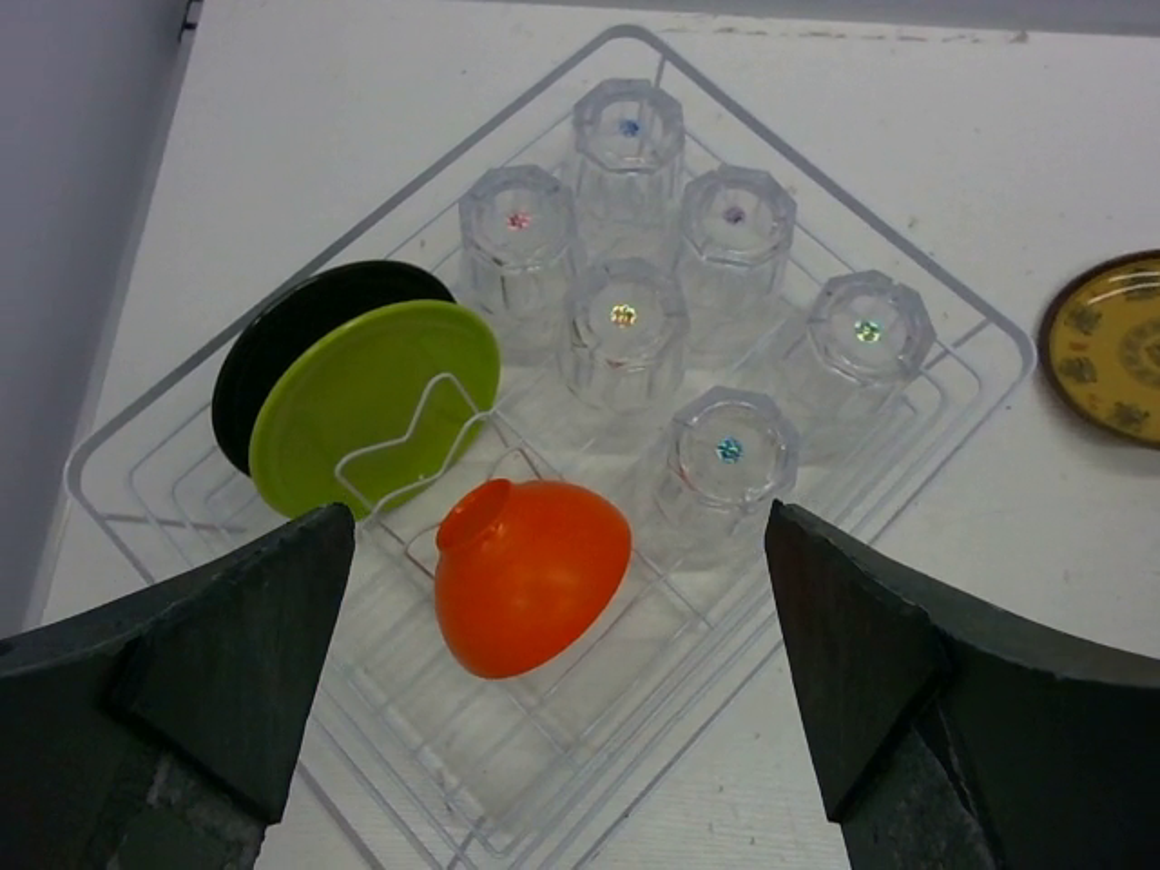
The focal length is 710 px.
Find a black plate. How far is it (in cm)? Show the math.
Location: (312, 309)
Edge pixels: (212, 427), (407, 264)
Apparent size = sqrt((407 - 212)^2 + (427 - 264)^2) = 254 px
Actual size: about 12.6 cm
Distance = focal length * actual size / apparent size = 710 * 12.6 / 254 = 35.2 cm
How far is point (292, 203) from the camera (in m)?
0.511
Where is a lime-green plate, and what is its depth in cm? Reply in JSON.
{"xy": [348, 397], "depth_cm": 35.5}
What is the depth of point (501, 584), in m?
0.326
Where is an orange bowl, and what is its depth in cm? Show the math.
Location: (533, 553)
Edge pixels: (528, 669), (536, 481)
Apparent size = sqrt((536 - 528)^2 + (669 - 481)^2) = 188 px
Actual size: about 9.0 cm
Distance = focal length * actual size / apparent size = 710 * 9.0 / 188 = 34.0 cm
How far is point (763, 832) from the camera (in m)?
0.402
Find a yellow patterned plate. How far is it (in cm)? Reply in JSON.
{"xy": [1101, 325], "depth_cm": 47.7}
